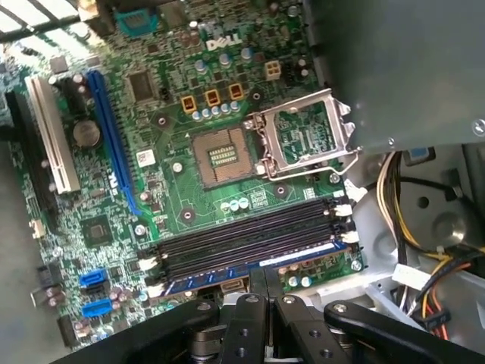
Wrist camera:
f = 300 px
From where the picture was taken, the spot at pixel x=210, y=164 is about 23.1 centimetres away.
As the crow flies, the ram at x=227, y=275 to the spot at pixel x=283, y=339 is 12.0 centimetres.
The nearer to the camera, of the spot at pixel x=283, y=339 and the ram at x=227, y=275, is the spot at pixel x=283, y=339.
